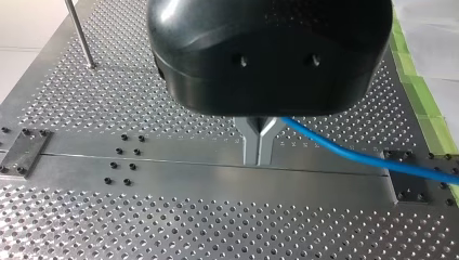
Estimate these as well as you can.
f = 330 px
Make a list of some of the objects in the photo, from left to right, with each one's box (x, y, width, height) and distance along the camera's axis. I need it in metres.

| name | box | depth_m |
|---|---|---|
| metal rod | [65, 0, 30, 68] | 0.696 |
| green tape | [390, 10, 69, 196] | 0.593 |

